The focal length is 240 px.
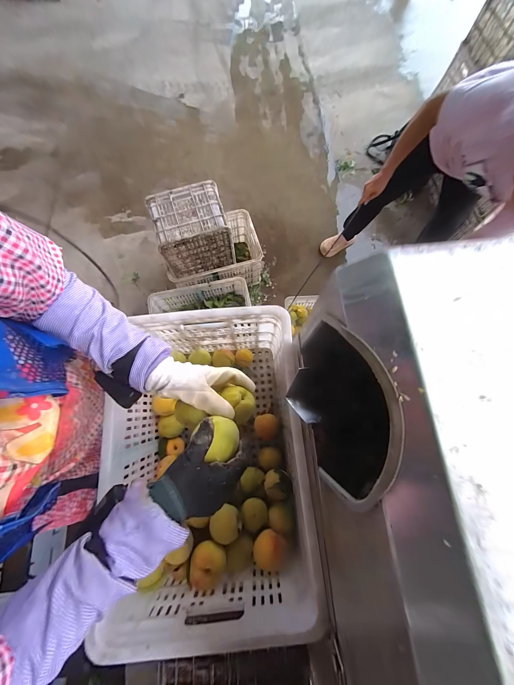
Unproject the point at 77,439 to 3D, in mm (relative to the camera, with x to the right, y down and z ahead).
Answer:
(-277, 151, 377)

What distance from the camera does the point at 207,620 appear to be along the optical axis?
1.308 feet

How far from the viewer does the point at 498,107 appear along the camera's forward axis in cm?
68.6

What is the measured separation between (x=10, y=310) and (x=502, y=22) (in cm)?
261.9

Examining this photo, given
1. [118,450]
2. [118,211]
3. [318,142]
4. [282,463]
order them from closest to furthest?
1. [118,450]
2. [282,463]
3. [118,211]
4. [318,142]

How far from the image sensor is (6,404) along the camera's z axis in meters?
0.224

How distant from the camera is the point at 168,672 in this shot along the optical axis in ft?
1.920

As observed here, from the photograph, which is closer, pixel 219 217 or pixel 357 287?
pixel 357 287

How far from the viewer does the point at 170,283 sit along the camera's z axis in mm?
1702

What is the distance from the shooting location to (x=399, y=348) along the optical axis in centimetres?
17.4

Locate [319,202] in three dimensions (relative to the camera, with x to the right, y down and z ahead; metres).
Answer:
(0.495, -1.115, 1.939)

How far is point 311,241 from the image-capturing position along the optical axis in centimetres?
197.3

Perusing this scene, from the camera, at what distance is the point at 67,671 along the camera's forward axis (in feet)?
4.101

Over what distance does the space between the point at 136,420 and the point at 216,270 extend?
102.3 centimetres

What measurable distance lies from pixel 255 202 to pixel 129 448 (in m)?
1.952

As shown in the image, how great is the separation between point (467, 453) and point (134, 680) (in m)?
1.857

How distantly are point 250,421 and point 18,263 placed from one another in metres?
0.577

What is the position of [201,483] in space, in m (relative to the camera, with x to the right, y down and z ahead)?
(-0.069, 0.174, 0.302)

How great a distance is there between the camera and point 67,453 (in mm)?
359

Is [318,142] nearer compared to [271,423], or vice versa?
[271,423]

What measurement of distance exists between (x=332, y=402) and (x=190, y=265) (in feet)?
3.834

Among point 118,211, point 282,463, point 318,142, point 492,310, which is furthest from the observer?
point 318,142

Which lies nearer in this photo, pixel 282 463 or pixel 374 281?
pixel 374 281
